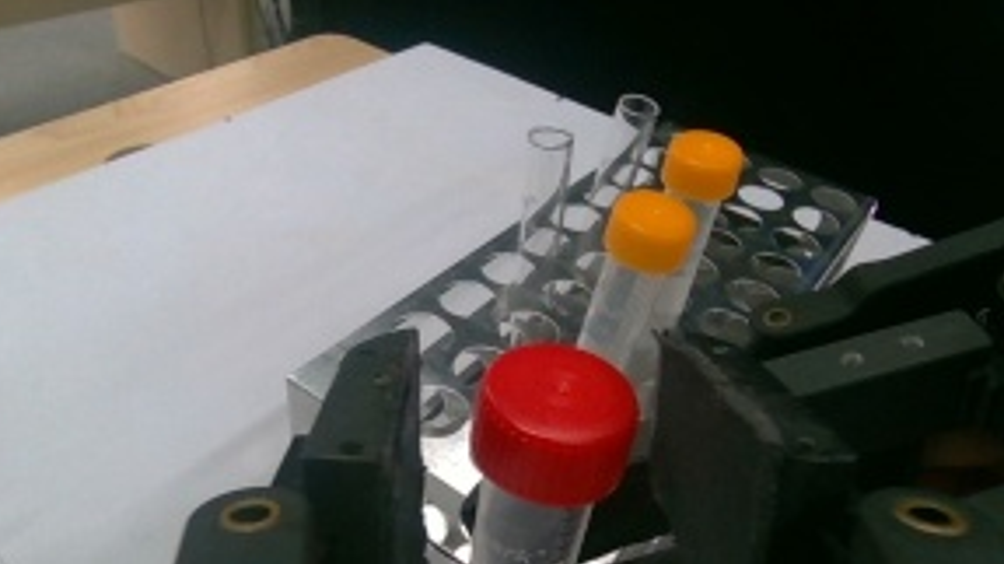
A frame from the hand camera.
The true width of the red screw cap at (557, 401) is 2.1 cm.
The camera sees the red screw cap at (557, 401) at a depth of 10.0 cm.
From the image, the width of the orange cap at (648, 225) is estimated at 2.0 cm.
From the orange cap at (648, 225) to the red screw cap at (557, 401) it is 9.5 cm.
